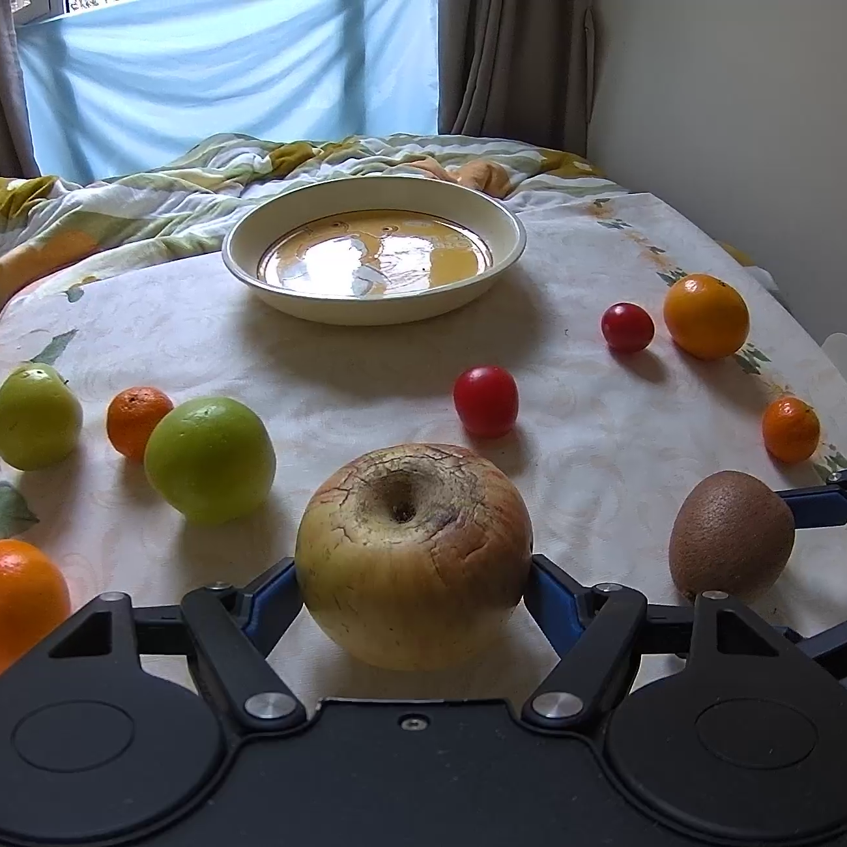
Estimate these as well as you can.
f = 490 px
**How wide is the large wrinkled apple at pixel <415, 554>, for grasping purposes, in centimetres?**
6.3 centimetres.

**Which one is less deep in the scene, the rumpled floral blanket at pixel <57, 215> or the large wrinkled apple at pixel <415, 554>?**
The large wrinkled apple.

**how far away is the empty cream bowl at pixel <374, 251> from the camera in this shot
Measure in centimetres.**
31.5 centimetres.

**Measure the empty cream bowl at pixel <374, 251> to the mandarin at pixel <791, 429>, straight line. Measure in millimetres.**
284 millimetres.

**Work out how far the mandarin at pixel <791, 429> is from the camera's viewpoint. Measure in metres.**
0.199 metres.

